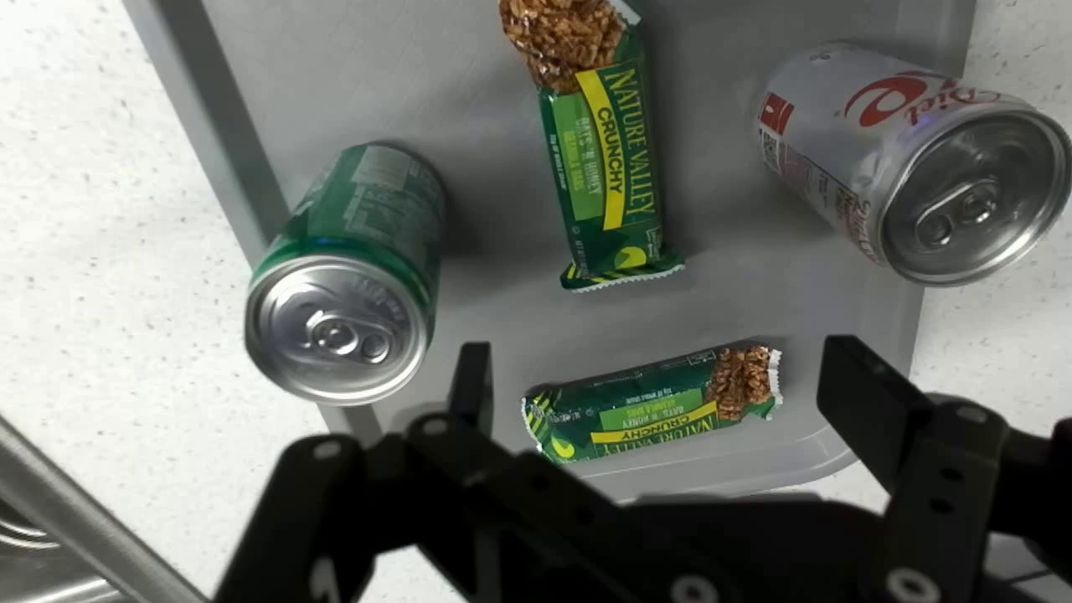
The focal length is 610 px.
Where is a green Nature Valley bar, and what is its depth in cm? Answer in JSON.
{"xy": [652, 409], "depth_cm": 31.1}
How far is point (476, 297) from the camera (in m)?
0.301
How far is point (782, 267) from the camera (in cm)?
30.2
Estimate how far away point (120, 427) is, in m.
0.333
